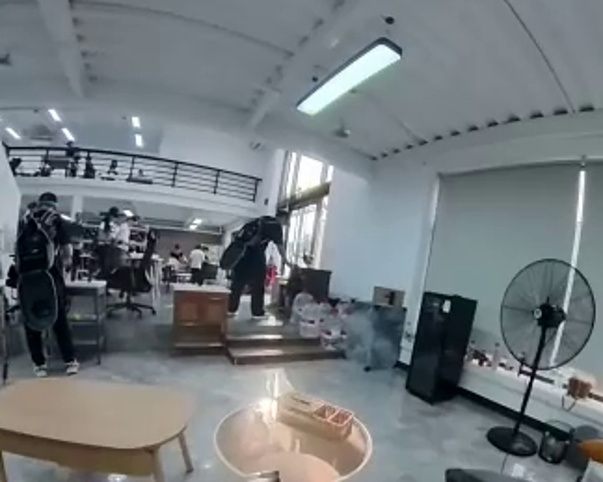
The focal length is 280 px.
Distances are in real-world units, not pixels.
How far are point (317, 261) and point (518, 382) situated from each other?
4.61 meters

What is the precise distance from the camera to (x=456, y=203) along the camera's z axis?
10.985 ft

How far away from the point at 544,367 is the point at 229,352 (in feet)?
10.41

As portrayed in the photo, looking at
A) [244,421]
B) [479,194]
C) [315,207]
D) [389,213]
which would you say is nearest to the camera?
[244,421]

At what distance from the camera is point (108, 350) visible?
301.5cm

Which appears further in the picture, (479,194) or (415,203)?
(415,203)

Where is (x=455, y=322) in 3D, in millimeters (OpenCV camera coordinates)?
(1422, 711, 2269)

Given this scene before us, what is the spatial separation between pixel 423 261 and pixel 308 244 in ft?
12.11

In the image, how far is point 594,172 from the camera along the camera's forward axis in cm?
191.4

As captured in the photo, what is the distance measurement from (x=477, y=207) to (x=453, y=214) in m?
0.35

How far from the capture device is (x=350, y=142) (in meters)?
4.30

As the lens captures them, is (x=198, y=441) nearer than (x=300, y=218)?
Yes

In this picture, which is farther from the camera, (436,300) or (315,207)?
(315,207)

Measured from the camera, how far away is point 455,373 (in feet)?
7.57

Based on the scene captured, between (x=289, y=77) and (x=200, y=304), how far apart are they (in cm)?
260.0

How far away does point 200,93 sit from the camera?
3365 mm

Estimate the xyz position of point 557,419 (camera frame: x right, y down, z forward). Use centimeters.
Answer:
(220.0, 142.4, 142.8)

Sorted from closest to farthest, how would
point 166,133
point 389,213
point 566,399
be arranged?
point 566,399
point 389,213
point 166,133

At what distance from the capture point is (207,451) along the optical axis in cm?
138.5

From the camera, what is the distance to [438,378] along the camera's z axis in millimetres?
2199

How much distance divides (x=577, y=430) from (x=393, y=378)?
203.8 centimetres

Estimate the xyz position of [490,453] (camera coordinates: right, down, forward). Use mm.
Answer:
(1327, 1471, 1304)

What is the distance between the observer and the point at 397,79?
2.60 metres
